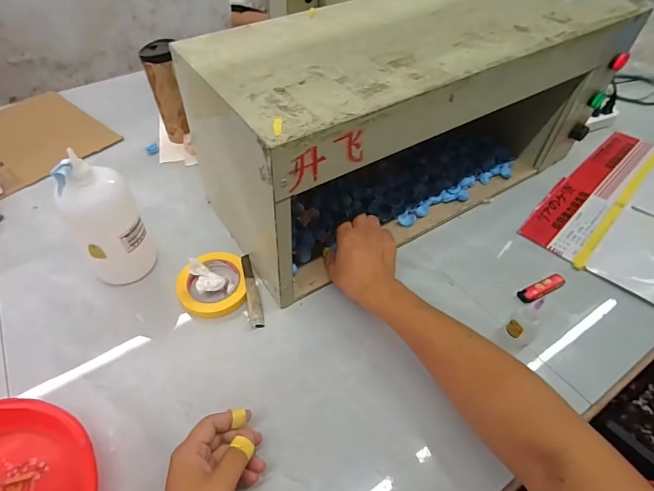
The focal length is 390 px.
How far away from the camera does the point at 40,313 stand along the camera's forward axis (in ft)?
1.771

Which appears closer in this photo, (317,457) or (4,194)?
(317,457)

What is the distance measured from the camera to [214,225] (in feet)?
2.189

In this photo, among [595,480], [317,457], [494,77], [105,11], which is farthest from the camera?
[105,11]

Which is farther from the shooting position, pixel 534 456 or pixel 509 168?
pixel 509 168

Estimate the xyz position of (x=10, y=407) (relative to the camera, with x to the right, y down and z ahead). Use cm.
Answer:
(-36.0, 18.3, 42.6)

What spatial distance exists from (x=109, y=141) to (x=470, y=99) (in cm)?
71.5

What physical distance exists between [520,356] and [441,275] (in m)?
0.147

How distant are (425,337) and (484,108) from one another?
1.010 ft

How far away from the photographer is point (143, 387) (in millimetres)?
485

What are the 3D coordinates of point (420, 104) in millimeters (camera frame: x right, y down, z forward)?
(103, -159, 445)

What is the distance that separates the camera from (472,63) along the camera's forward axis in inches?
18.84

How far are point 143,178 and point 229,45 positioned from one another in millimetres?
360

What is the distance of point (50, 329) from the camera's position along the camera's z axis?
52.5cm

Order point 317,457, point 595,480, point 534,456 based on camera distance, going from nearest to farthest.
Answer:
point 595,480 < point 534,456 < point 317,457

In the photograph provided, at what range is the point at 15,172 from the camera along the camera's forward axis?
0.740 meters

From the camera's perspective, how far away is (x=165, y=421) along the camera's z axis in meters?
0.464

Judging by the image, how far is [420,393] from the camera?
500 mm

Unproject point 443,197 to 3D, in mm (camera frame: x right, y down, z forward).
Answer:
(201, -85, 704)

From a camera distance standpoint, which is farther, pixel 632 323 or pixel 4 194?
pixel 4 194

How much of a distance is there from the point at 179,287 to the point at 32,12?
178.9cm

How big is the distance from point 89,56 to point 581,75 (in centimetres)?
200.7

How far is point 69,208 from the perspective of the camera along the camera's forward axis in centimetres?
47.2
